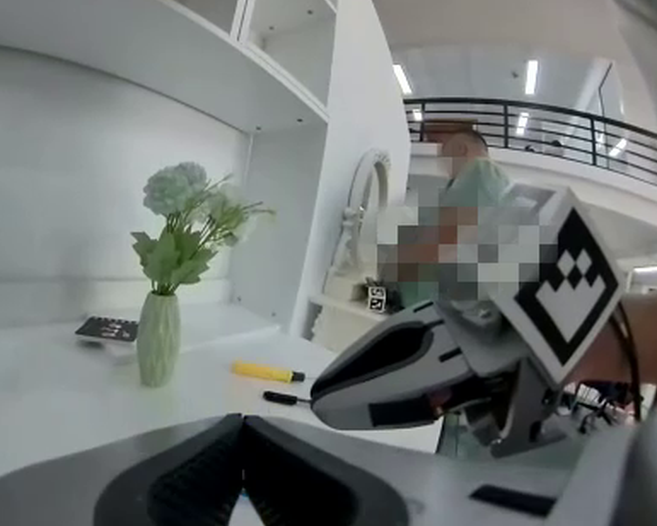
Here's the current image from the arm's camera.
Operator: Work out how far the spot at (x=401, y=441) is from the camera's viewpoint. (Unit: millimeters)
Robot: 307 millimeters
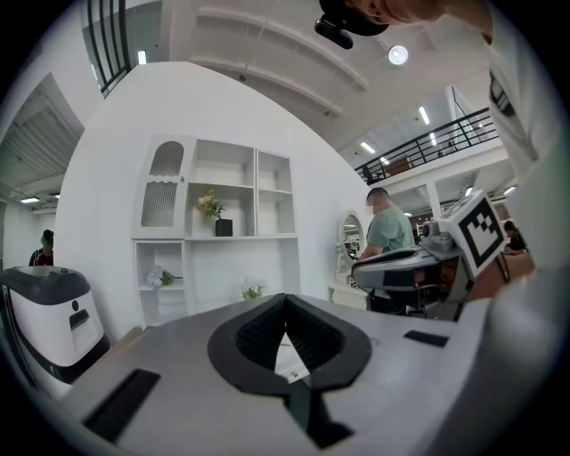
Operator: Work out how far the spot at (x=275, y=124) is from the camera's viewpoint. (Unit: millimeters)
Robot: 1300 millimeters
